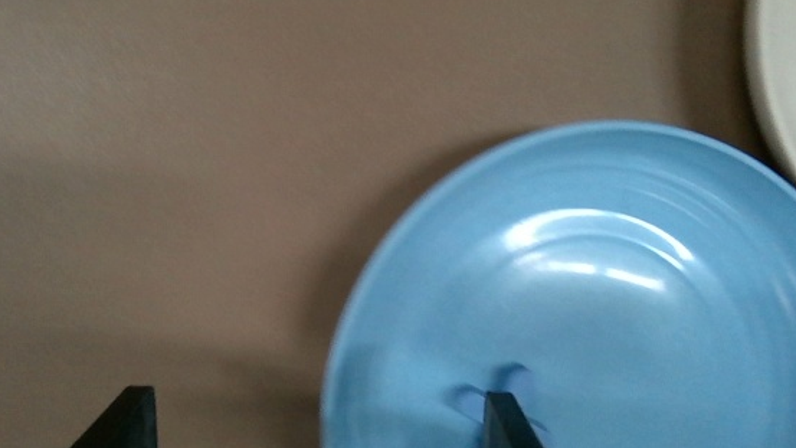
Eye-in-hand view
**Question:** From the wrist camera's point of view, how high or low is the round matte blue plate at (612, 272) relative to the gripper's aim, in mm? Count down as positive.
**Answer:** -33

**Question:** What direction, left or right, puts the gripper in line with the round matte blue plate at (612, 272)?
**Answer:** right

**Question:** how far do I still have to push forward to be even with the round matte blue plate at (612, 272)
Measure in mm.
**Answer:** 47

